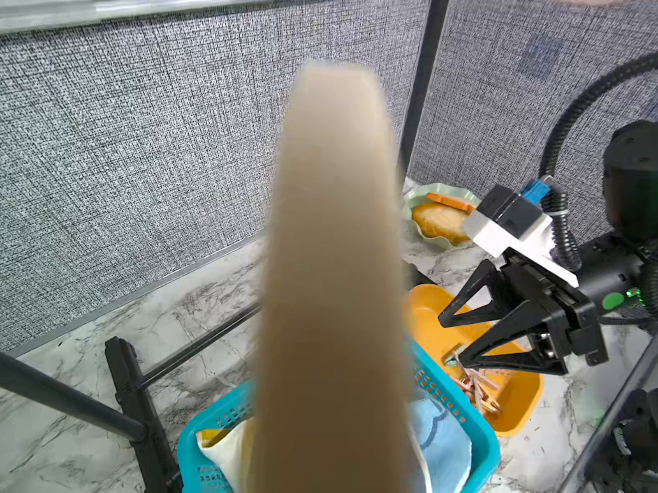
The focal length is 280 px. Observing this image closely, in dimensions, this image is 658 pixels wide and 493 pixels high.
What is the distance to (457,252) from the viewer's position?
2.294ft

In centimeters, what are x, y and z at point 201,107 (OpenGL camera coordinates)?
(-23.9, 24.3, -50.9)

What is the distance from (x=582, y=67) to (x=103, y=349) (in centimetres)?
103.6

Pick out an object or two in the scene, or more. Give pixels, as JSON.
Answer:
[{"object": "hanger", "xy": [332, 255]}]

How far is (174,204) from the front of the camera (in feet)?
1.88

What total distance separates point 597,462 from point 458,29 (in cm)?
84.1

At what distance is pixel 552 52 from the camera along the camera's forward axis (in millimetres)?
573

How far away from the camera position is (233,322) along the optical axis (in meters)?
0.54

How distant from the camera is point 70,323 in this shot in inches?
20.63

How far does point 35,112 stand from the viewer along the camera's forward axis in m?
0.39

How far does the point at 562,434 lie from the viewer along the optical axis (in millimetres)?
454

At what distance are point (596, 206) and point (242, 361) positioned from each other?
787 millimetres

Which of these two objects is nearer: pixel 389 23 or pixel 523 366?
pixel 523 366

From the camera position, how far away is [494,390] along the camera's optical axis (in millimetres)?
488

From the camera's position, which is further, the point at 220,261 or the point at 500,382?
the point at 220,261

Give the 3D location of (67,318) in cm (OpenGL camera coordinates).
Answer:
(-55.2, -14.2, -55.1)

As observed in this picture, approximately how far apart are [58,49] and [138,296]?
0.41m

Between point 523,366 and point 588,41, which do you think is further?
point 588,41
